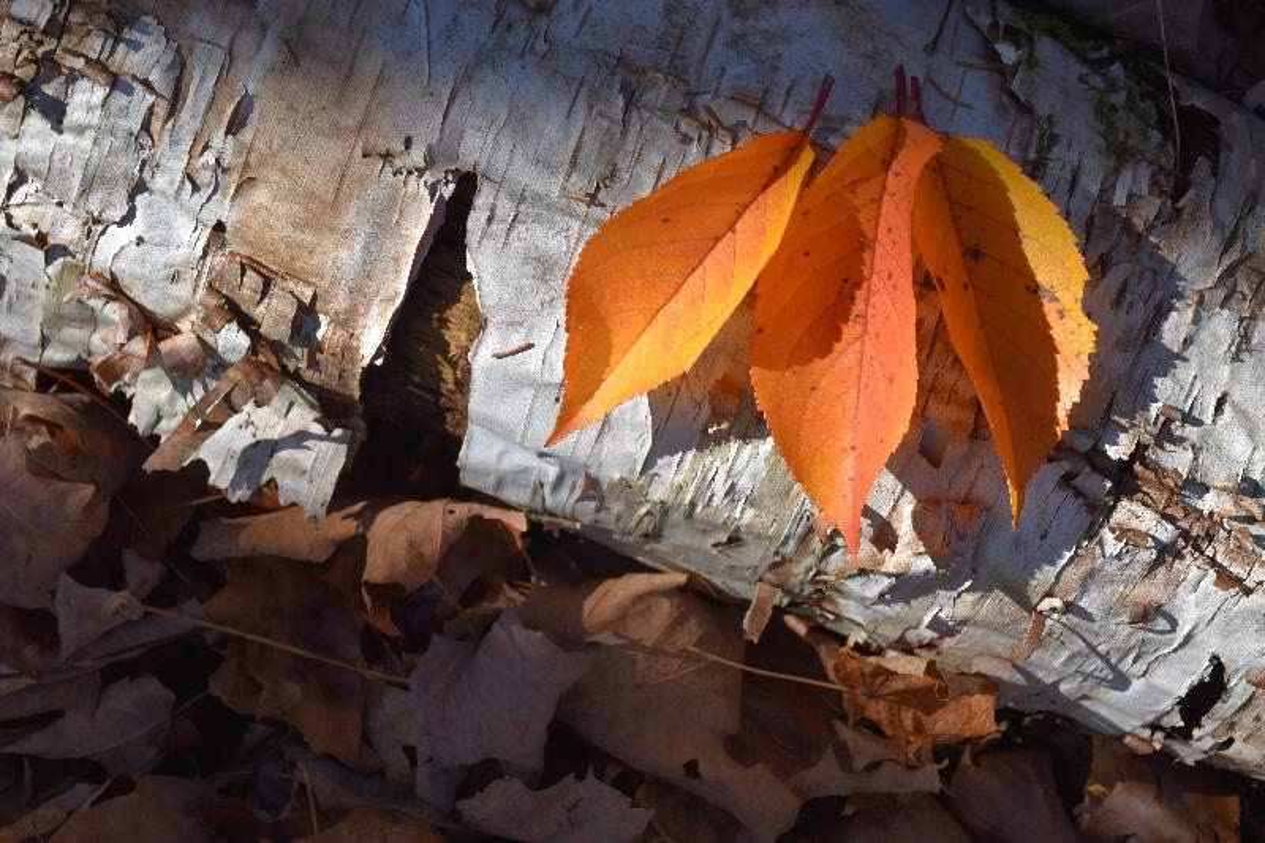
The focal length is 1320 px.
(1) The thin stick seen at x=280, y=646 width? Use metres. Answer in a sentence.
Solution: The thin stick seen at x=280, y=646 has a width of 0.002 m.
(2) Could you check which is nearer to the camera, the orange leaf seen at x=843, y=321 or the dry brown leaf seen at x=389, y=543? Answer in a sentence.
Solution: Of the dry brown leaf seen at x=389, y=543 and the orange leaf seen at x=843, y=321, the one nearer the lens is the orange leaf.
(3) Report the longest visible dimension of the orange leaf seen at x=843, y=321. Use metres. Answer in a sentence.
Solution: The actual length of the orange leaf seen at x=843, y=321 is close to 0.082 m.
